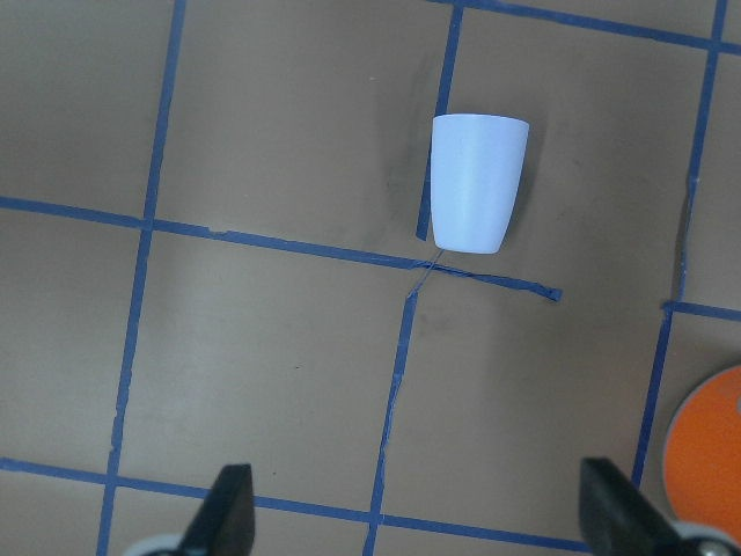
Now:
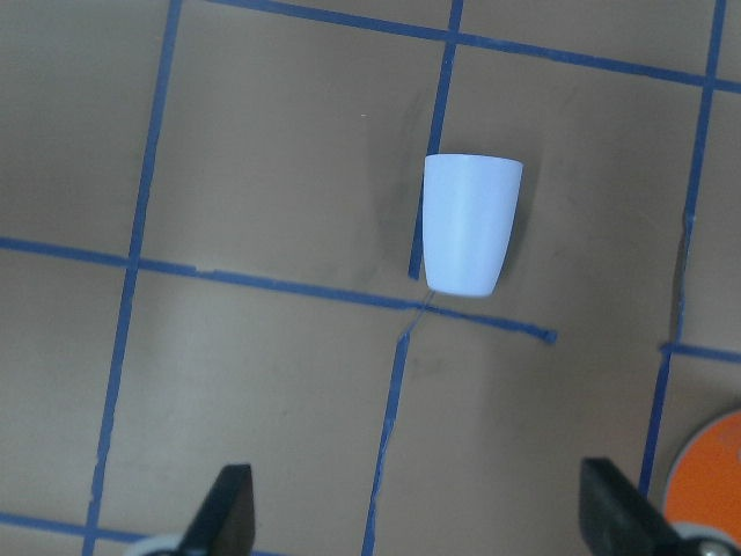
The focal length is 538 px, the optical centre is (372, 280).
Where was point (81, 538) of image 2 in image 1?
[102, 485]
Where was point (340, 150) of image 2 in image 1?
[350, 112]
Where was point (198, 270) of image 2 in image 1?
[211, 231]
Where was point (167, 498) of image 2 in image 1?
[184, 449]
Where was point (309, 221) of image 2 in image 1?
[320, 182]
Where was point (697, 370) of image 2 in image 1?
[697, 328]
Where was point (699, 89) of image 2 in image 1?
[705, 52]
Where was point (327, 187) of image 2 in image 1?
[337, 148]
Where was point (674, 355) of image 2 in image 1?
[676, 312]
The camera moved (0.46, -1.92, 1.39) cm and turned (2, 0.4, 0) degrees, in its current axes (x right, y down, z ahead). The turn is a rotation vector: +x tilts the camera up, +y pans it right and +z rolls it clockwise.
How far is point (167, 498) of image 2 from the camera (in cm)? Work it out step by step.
In image 1: (184, 449)
Lens distortion: small
Without the rotation = (184, 449) rotated by (-2, -0.4, 0) degrees = (178, 470)
Parallax in y = 470 - 498 = -28 px
Pixels from centre = 470 - 280 = 190 px
Depth = (focal length · move down - pixels from centre · move ahead) / parallax = (538 · (-1.92) - 190 · 1.39) / (-28) = (-1032.96 - 264.1) / (-28) = -1297.06 / (-28) = 46.3 cm
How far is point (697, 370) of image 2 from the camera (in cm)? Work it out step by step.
In image 1: (697, 328)
Lens distortion: small
Without the rotation = (697, 328) rotated by (-2, -0.4, 0) degrees = (693, 347)
Parallax in y = 347 - 370 = -23 px
Pixels from centre = 347 - 280 = 67 px
Depth = (focal length · move down - pixels from centre · move ahead) / parallax = (538 · (-1.92) - 67 · 1.39) / (-23) = (-1032.96 - 93.13) / (-23) = -1126.09 / (-23) = 49.0 cm
